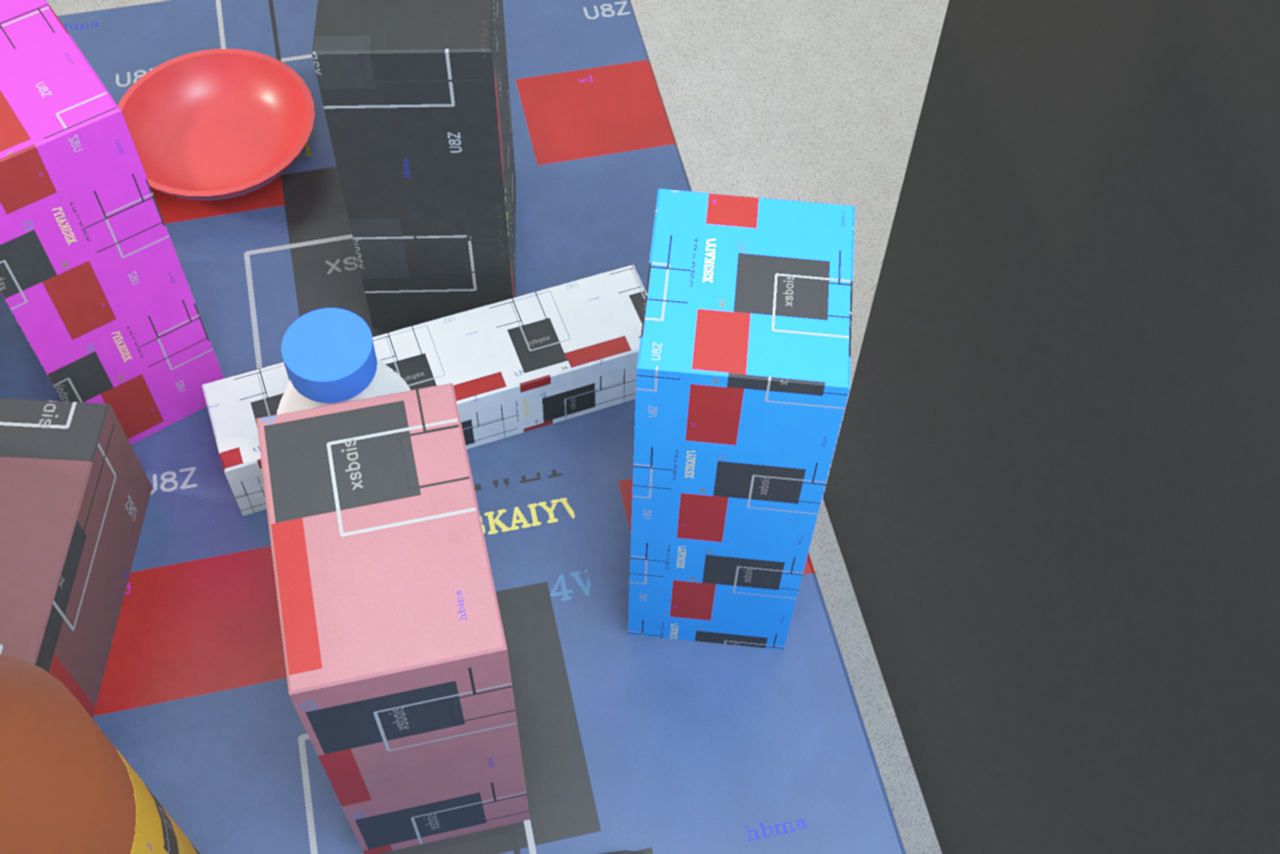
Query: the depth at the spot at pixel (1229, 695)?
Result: 0.738 m.
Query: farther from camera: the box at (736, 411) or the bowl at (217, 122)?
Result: The bowl.
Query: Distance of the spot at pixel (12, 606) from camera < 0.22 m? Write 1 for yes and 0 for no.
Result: 0
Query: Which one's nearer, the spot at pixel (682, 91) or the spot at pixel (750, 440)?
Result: The spot at pixel (750, 440).
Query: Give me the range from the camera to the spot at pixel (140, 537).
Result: 0.614 m.
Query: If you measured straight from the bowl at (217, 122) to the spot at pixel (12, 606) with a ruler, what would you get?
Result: 0.298 m.
